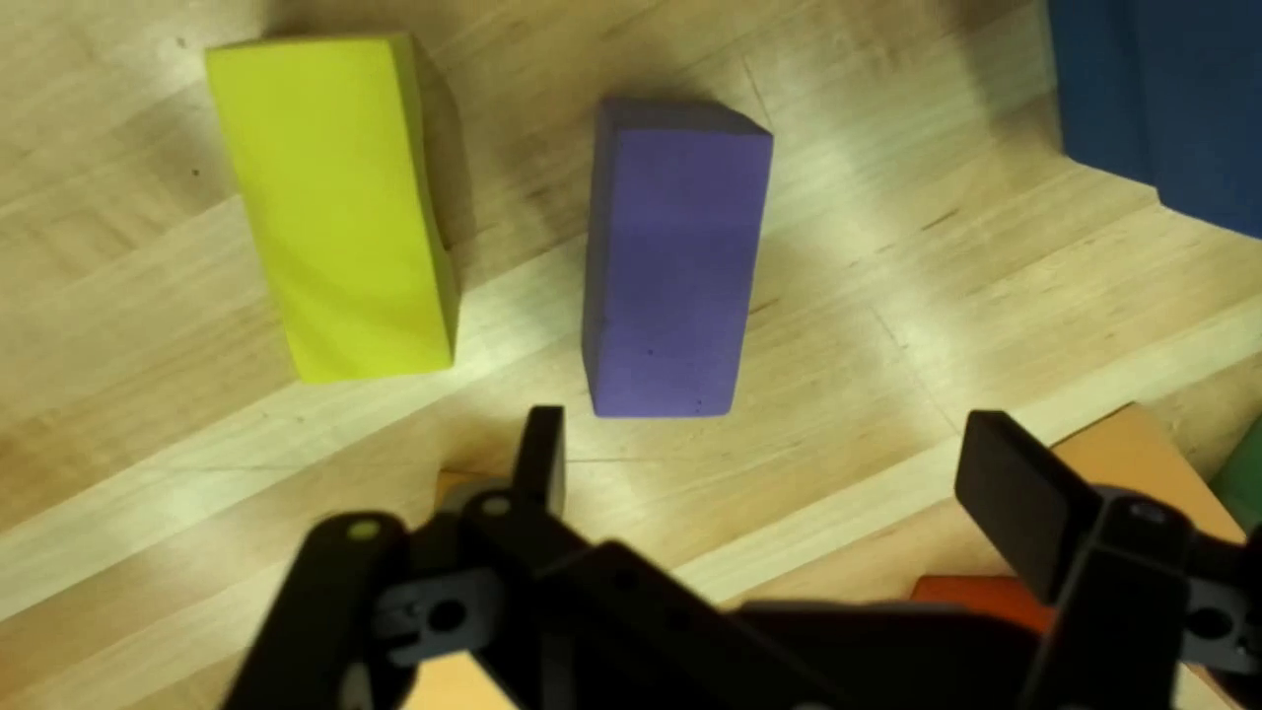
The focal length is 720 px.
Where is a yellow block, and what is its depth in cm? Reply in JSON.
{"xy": [329, 211], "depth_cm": 15.6}
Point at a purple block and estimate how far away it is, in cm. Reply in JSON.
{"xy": [681, 276], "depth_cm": 17.8}
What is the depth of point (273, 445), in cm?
22.2
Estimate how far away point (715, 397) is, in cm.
19.6
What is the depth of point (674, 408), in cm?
19.5
